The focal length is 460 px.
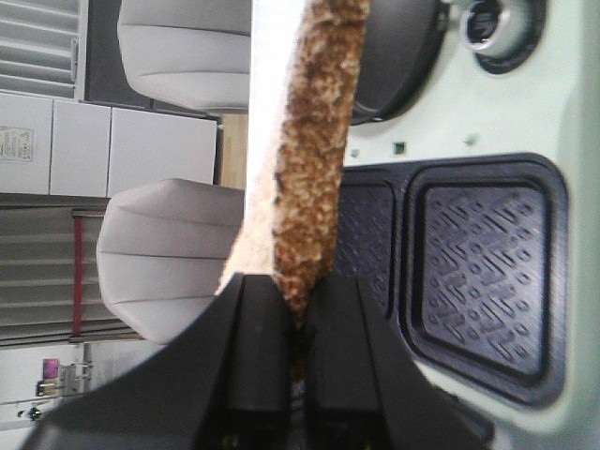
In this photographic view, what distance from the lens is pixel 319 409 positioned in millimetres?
71

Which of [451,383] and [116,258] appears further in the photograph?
[116,258]

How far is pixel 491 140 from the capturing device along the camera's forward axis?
0.276 meters

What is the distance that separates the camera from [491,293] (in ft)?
0.901

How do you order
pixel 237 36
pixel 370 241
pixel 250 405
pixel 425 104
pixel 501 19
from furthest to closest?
pixel 237 36
pixel 370 241
pixel 425 104
pixel 501 19
pixel 250 405

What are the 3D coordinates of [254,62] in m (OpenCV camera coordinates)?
(-0.080, -0.246, 0.800)

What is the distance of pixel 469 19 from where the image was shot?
0.268 m

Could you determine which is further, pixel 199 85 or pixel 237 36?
pixel 237 36

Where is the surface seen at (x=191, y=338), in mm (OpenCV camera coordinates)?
(-20, 24, 83)

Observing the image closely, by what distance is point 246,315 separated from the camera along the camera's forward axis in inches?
3.81

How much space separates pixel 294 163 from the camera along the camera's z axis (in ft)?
0.338

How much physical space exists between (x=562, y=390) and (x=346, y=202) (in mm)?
230

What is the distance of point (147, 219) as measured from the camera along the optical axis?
4.600 feet

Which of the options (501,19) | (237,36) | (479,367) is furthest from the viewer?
(237,36)

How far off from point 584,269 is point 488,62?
131 mm

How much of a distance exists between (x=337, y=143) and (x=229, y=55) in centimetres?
119.6

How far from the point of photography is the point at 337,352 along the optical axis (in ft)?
0.275

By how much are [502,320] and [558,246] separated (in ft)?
0.185

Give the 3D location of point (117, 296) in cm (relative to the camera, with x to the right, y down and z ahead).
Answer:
(-55.5, 28.1, 140.3)

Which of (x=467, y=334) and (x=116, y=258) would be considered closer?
(x=467, y=334)

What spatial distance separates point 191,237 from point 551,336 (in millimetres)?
1320

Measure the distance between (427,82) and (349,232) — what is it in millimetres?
150

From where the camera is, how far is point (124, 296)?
1411mm
